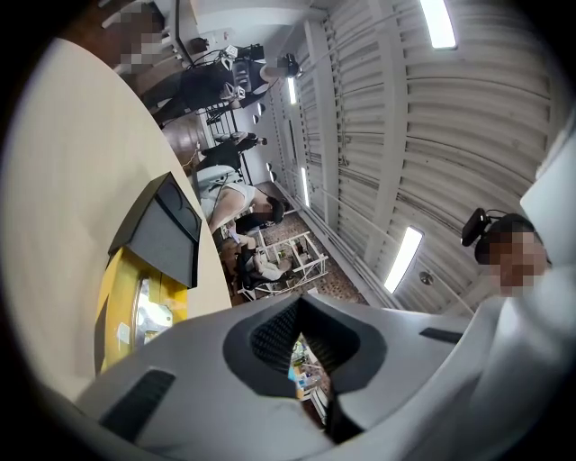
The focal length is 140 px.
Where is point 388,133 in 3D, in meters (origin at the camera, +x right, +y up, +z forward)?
(1.138, 1.126, 1.217)

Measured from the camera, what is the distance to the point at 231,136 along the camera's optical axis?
8.192 ft

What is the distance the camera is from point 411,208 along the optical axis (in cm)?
149.3

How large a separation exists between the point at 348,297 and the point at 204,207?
8.884 feet

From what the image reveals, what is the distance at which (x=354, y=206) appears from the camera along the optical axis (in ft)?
9.244

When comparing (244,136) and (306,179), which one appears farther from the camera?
(306,179)

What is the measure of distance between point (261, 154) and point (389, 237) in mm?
4539

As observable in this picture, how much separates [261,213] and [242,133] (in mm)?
2537

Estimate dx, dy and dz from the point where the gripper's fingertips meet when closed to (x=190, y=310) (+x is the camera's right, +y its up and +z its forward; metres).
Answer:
(-0.309, -0.189, 0.204)

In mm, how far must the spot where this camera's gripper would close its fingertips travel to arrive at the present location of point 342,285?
2921

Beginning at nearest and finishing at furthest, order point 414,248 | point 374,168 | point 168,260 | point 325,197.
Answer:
point 168,260, point 414,248, point 374,168, point 325,197

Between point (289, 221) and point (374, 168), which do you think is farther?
point (289, 221)

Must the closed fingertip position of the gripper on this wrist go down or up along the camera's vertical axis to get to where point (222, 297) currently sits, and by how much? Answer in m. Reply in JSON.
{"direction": "down", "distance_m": 0.261}

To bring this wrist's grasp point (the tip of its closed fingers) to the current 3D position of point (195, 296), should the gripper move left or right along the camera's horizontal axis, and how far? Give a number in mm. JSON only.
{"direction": "left", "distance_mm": 325}

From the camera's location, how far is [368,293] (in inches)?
89.01

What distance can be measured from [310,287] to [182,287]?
9.005ft

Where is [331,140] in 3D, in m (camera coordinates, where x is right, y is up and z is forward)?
(0.806, 1.791, 2.438)

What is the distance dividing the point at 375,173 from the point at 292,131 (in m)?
3.217

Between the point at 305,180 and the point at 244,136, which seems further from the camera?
the point at 305,180

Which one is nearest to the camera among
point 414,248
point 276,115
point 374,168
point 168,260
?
point 168,260

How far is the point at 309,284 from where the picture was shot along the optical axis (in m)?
2.736

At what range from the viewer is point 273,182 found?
510.8 cm

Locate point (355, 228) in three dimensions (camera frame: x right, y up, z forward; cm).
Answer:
(145.1, 1.4, 297.6)

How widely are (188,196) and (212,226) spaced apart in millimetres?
388

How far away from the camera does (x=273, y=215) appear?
1.051 m

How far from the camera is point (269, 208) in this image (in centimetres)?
104.1

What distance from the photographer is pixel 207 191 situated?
82.2 cm
